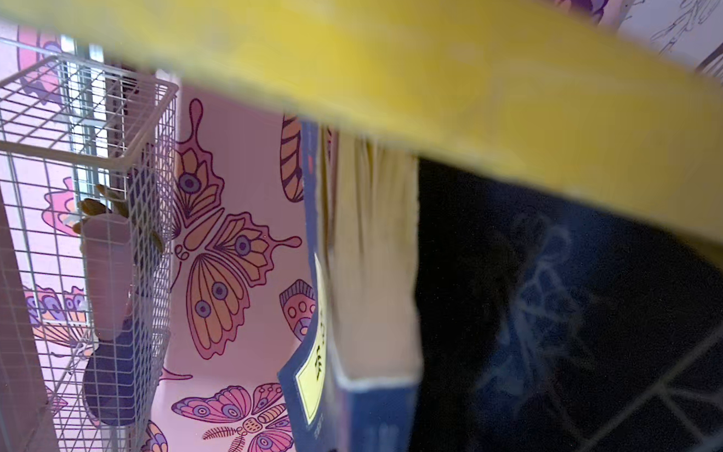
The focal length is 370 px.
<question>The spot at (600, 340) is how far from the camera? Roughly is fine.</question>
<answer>~3 in.</answer>
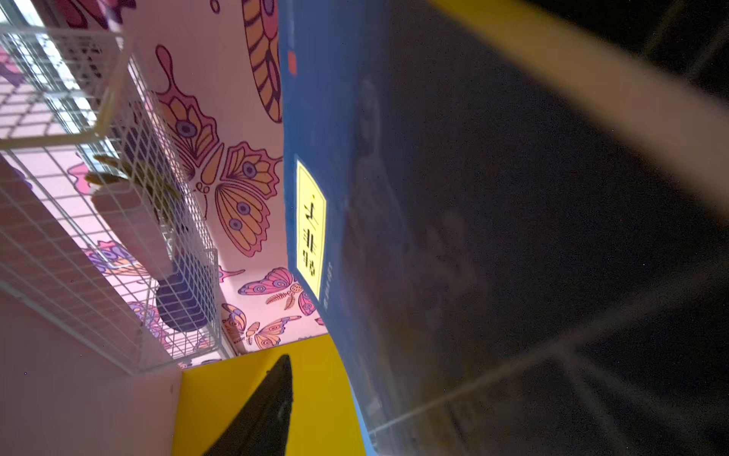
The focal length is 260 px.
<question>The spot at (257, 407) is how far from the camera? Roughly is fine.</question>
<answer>~3 in.</answer>
